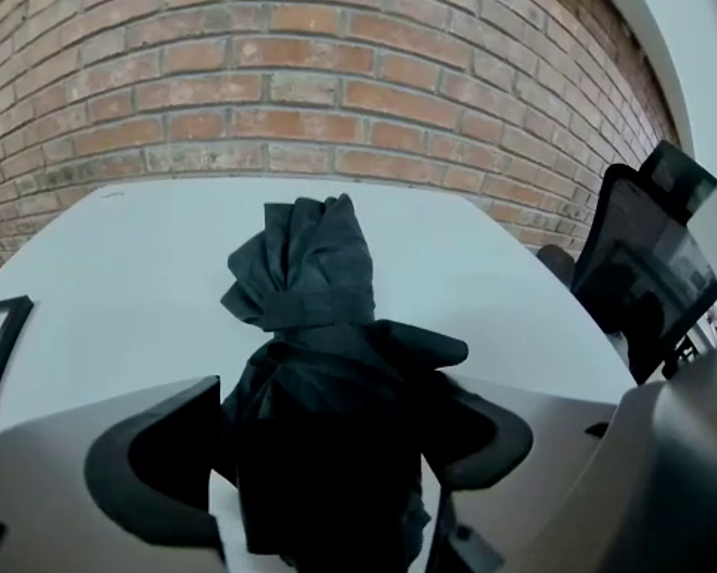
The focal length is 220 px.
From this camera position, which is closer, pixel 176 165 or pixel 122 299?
pixel 122 299

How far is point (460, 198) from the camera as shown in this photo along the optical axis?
453mm

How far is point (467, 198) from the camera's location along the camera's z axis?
49.0 cm

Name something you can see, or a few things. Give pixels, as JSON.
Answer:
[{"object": "folded black umbrella", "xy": [325, 381]}]

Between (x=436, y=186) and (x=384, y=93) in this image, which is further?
(x=436, y=186)

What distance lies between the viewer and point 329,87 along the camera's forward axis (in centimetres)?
27.9

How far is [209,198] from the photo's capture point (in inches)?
10.47

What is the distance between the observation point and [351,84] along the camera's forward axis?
0.284 meters

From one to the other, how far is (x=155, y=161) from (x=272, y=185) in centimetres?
23.5

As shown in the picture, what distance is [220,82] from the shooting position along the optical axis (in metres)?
0.225

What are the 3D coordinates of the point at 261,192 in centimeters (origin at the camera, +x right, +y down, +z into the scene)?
(-14.9, -14.7, 30.8)

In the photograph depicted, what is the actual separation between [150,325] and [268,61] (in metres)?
0.389

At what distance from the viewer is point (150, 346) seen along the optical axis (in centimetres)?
10.9

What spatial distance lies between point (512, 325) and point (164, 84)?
1.873 feet

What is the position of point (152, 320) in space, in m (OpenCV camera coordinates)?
(-0.147, 0.028, 0.121)

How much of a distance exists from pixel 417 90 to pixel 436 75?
48 mm

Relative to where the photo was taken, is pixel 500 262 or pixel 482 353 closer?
pixel 482 353

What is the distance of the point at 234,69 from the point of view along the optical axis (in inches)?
8.58
